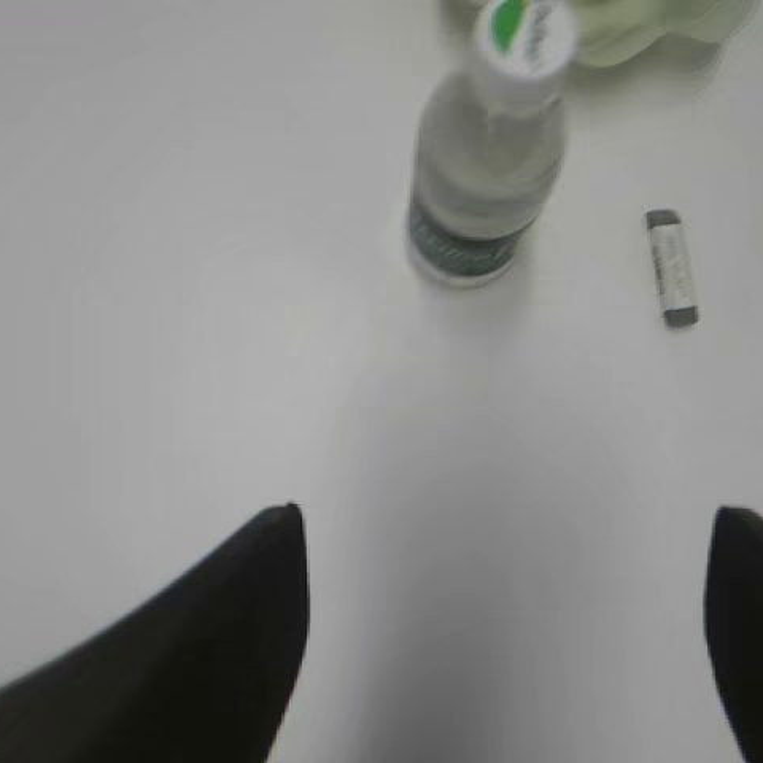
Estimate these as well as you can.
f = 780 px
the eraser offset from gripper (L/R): Right by 90mm.
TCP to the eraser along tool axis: 296mm.
